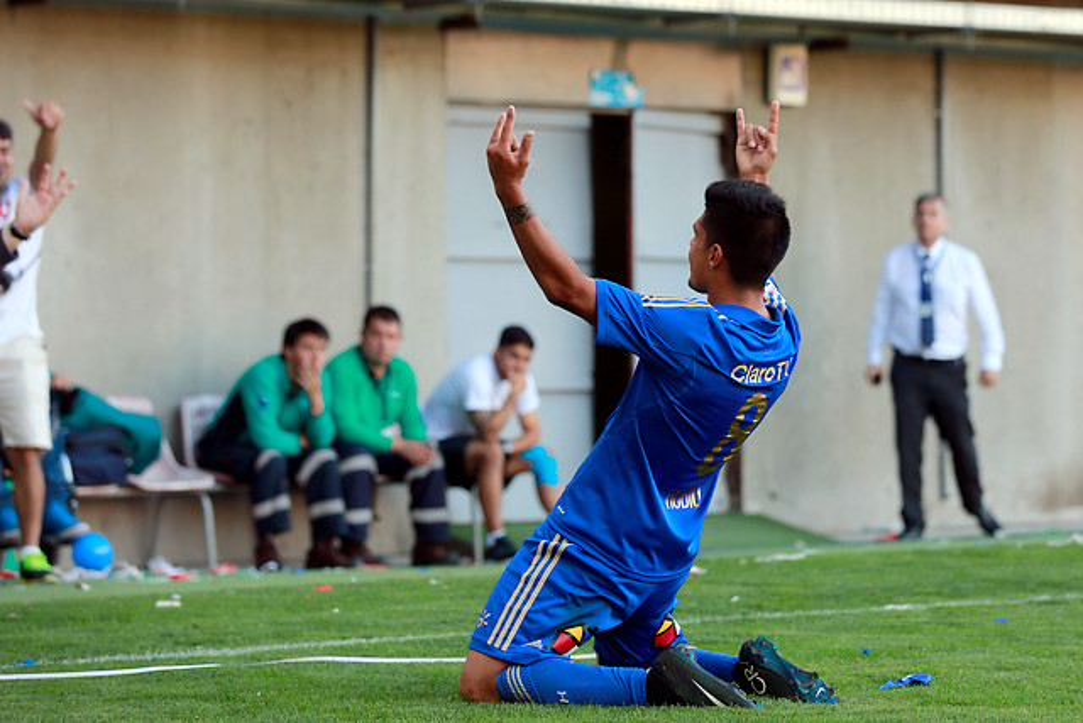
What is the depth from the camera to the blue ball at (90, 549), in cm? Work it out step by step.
Edge pixels: (71, 551), (114, 551)
Physical span across the view ≈ 22.2 cm
Apparent span = 114 − 71 = 43 px
Focal length ≈ 3470 px
Distance = focal length × physical span ÷ apparent span = 3470 × 22.2 ÷ 43 = 1791.5 cm
